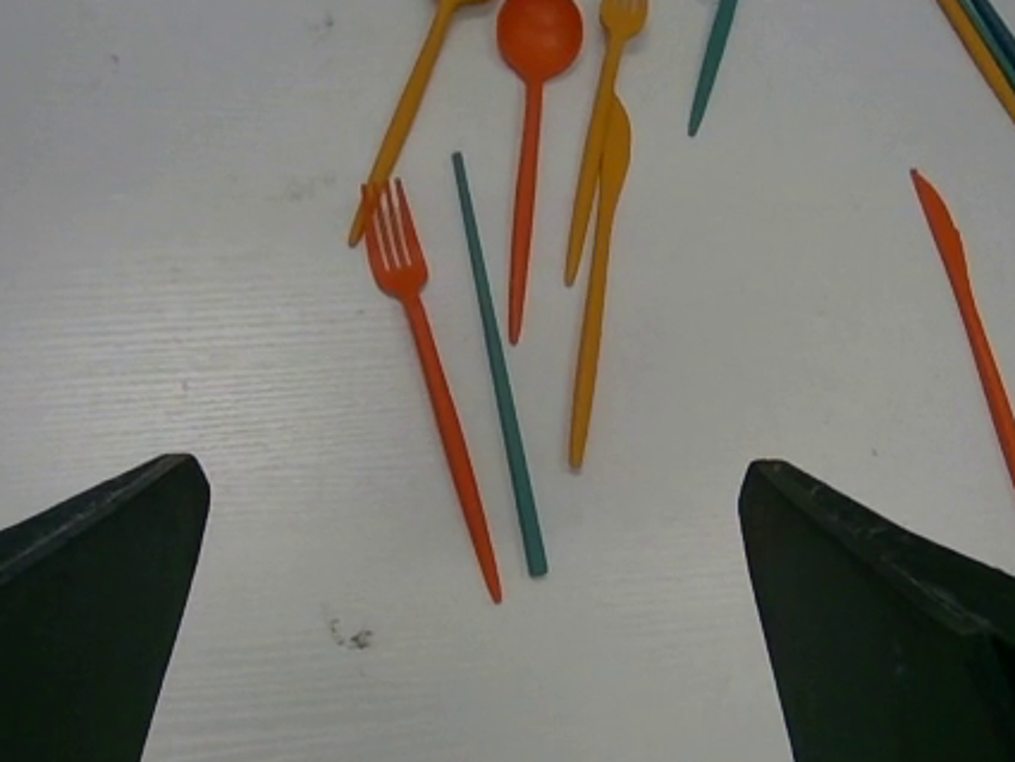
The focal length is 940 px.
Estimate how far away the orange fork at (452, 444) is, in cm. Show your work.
Actual size ~ 18.0 cm
Endpoints: (374, 186), (500, 600)
Apparent size = sqrt((500 - 374)**2 + (600 - 186)**2) = 433 px
Distance = focal length * actual size / apparent size = 940 * 18.0 / 433 = 39.1 cm
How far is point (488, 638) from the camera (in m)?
0.351
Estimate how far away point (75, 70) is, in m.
0.395
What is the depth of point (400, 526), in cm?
35.8
